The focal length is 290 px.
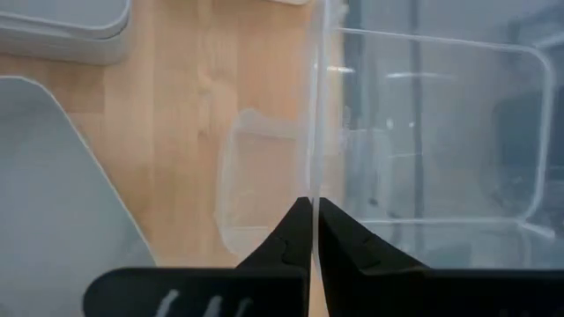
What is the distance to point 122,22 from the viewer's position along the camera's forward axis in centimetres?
19.9

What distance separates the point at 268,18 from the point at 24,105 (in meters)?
0.266

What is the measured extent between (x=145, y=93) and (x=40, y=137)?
0.100 metres

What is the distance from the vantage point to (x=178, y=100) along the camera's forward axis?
309mm

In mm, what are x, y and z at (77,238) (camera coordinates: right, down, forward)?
(-195, 73, 266)

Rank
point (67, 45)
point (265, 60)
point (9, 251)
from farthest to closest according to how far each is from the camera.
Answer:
1. point (265, 60)
2. point (9, 251)
3. point (67, 45)

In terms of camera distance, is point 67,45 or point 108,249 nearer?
point 67,45

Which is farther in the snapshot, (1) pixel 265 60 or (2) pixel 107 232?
(1) pixel 265 60

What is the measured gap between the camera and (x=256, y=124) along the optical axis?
0.345m

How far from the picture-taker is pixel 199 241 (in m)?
0.314

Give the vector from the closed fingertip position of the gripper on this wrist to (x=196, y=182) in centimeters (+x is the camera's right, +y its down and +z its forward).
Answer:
(-10.7, 0.6, 20.5)

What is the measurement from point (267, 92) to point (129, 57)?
0.502 feet

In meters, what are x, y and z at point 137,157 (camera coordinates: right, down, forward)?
(-0.149, -0.004, 0.290)

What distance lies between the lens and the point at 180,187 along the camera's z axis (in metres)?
0.307

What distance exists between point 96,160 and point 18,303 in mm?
137

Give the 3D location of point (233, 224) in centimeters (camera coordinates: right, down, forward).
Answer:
(-5.7, 7.3, 32.8)

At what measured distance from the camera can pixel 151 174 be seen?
29.5 cm

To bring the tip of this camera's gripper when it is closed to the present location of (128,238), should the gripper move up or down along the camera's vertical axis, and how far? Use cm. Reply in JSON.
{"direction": "down", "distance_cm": 5.9}

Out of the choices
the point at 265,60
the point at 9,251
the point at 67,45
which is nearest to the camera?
the point at 67,45

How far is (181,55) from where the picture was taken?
0.311 metres

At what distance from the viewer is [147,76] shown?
296 millimetres

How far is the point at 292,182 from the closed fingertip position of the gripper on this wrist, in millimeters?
253

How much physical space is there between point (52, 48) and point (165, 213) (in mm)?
174

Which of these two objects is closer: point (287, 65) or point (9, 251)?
point (9, 251)

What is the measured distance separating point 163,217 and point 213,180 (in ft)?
0.213

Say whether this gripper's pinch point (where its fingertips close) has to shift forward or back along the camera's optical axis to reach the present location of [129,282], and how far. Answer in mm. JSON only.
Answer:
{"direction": "back", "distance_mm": 75}

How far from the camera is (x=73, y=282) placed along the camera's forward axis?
263mm
